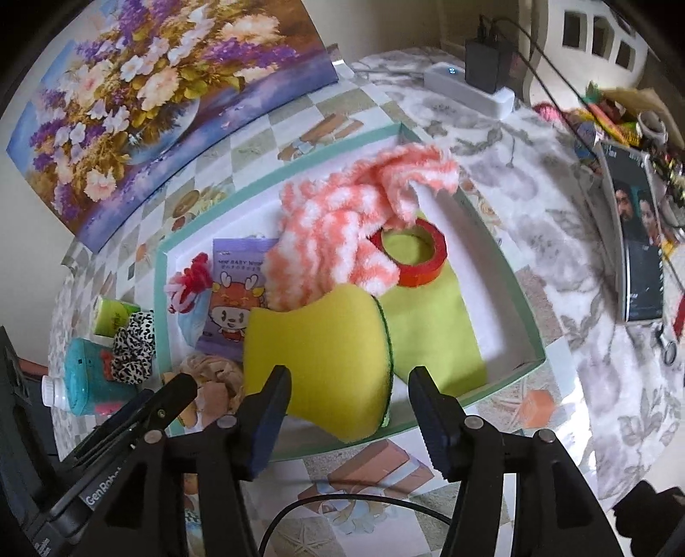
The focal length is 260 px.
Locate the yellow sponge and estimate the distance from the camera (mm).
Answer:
[325,342], 125 mm

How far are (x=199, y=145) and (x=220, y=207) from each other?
20.3 centimetres

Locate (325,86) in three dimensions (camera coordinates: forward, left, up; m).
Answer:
(0.298, 0.033, 0.325)

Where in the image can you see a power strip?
(471, 89)

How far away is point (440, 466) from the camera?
69 millimetres

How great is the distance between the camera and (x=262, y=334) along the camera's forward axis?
0.507ft

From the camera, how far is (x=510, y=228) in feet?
0.595

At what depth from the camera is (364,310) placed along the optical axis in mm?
123

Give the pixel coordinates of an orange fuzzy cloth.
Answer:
(342,223)

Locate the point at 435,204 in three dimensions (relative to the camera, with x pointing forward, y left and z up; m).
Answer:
(0.200, -0.073, 0.081)

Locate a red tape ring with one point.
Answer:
(410,253)

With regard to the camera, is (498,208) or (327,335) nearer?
(327,335)

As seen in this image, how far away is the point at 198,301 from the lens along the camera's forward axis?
0.652 feet

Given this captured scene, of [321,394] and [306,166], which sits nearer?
[321,394]

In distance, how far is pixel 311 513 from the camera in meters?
0.158

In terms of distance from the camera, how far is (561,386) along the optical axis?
13.9cm

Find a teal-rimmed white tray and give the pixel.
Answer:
[505,274]

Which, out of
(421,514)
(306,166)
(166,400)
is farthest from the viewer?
(306,166)

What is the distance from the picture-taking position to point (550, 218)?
0.567 ft

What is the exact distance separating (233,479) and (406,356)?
0.135 m

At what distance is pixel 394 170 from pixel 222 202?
175mm

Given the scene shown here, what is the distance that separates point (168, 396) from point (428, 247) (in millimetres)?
200

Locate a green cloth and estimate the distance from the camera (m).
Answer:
[433, 325], 0.170 m
